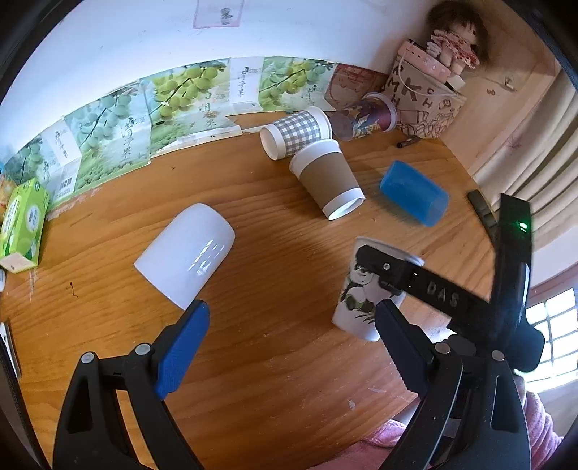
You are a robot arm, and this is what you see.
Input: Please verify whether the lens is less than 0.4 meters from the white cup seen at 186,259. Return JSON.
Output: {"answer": true}
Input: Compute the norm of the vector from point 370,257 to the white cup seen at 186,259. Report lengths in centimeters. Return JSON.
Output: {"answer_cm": 15.6}
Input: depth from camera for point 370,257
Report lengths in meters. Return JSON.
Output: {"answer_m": 0.172}
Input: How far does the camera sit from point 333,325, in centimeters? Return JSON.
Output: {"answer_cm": 22.6}
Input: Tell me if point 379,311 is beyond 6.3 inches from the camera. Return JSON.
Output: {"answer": false}
